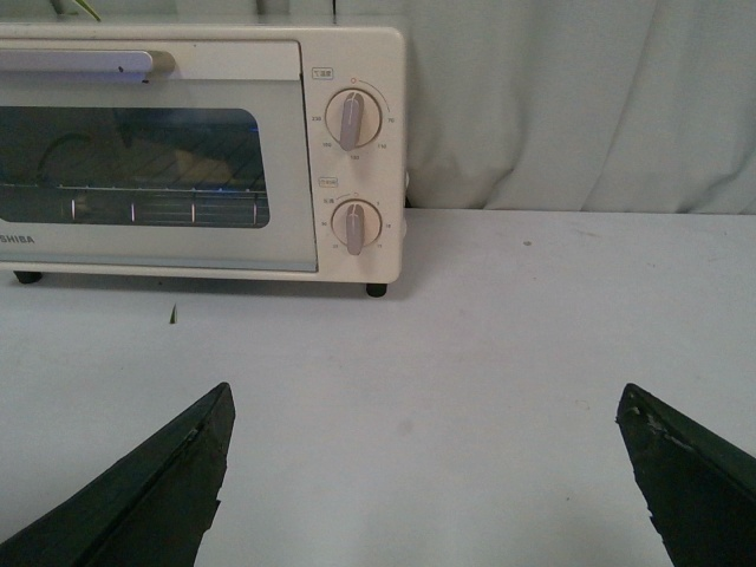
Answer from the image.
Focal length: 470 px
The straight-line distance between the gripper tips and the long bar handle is 272mm.
